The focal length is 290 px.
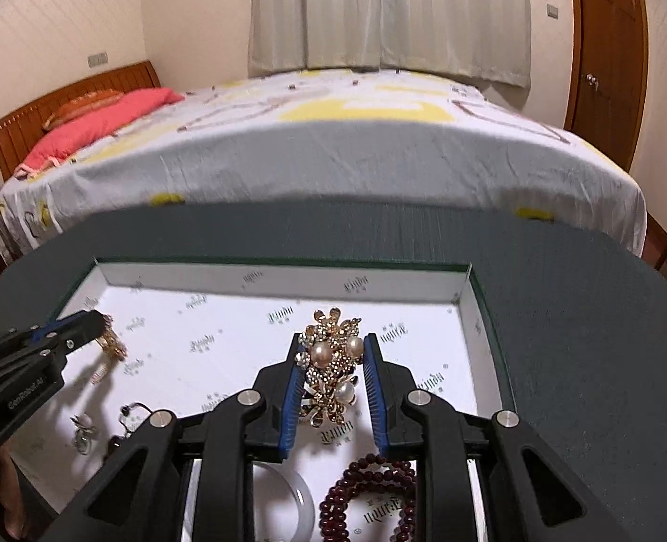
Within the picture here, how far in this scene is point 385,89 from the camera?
2.059ft

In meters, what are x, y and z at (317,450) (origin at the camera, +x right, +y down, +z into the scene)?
(-0.008, 0.091, 0.127)

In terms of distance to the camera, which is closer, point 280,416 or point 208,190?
point 280,416

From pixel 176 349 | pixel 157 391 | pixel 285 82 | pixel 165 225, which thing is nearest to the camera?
pixel 157 391

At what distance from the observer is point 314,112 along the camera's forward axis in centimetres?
39.3

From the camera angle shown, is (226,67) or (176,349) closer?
(176,349)

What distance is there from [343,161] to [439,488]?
0.359 meters

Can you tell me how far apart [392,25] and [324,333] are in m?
1.705

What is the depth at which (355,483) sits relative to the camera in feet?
0.351

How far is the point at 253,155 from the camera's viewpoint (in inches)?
14.63

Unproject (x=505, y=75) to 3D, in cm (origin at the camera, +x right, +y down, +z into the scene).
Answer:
(97.0, -110.6, 115.5)

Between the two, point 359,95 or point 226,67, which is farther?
point 226,67

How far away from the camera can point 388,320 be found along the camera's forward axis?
7.33 inches

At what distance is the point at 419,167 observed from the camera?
33.7 centimetres

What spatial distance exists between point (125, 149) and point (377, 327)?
60.4 cm

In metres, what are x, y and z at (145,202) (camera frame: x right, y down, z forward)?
(-0.332, -0.120, 0.426)

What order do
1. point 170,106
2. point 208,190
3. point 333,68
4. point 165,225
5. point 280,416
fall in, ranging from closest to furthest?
1. point 280,416
2. point 165,225
3. point 208,190
4. point 170,106
5. point 333,68

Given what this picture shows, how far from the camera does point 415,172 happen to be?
0.340 meters

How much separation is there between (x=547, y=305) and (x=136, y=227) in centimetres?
49.6

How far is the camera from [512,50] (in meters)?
1.039

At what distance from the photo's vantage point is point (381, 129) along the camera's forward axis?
0.328 metres

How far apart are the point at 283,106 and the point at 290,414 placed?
0.544 meters

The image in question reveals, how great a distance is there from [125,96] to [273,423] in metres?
1.635
